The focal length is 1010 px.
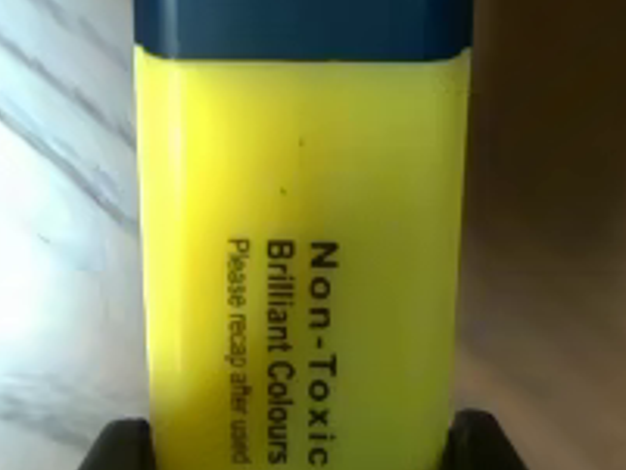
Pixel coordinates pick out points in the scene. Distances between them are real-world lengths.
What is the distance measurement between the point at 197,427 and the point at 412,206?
0.023 metres

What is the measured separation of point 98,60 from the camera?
0.147 metres

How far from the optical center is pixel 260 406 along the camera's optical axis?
7.5cm

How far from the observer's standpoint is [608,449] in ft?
0.553

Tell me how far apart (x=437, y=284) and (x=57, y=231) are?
9.9 cm

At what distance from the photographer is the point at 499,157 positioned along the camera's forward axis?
14.9cm

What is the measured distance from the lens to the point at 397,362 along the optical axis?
0.074 m

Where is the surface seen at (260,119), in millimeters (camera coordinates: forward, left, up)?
(67, 4, 8)

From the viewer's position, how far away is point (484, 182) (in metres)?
0.151

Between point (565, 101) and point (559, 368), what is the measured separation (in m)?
0.044

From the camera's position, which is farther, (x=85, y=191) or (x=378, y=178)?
(x=85, y=191)

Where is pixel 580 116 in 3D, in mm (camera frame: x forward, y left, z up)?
(146, -39, 17)

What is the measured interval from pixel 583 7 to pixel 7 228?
9.3 centimetres

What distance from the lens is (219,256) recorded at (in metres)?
0.071

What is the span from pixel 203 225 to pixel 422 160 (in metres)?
0.016

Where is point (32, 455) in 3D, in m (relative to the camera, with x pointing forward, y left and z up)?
(0.176, 0.048, -0.037)

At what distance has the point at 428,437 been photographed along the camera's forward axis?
0.077 m

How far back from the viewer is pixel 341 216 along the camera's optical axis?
0.229 feet

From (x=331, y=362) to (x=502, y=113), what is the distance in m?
0.082
